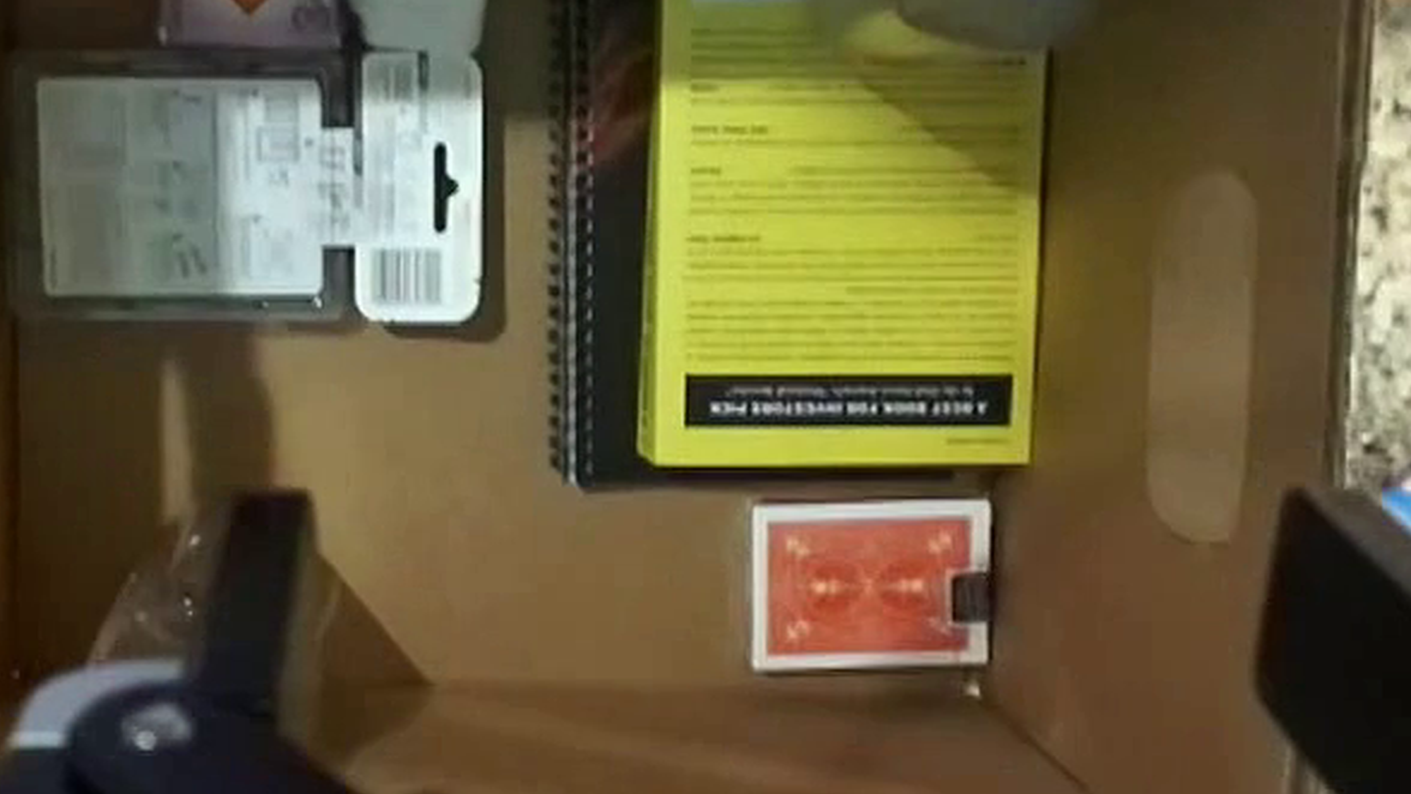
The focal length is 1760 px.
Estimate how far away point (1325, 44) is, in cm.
43.0
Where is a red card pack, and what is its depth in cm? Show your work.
Pixel: (869, 586)
Edges: (751, 589), (990, 584)
Apparent size = √((990 − 751)² + (589 − 584)²) = 239 px
Physical size ≈ 9.2 cm
Depth = focal length × physical size / apparent size = 1760 × 9.2 / 239 = 67.7 cm
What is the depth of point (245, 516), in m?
0.152
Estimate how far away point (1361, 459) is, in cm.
68.8
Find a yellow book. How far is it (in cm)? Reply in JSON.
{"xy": [848, 245], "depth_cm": 63.4}
